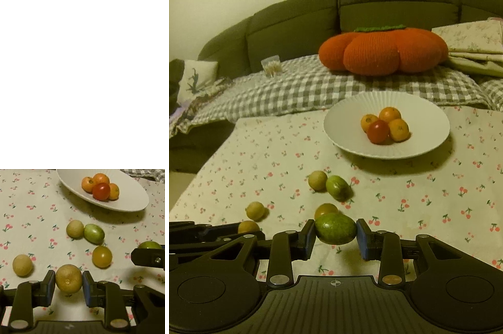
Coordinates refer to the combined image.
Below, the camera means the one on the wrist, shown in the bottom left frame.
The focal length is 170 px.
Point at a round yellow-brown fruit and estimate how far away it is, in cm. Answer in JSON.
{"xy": [69, 278], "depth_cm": 14.1}
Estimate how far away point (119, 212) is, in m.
0.338
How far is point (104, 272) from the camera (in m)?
0.227
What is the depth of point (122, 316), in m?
0.066
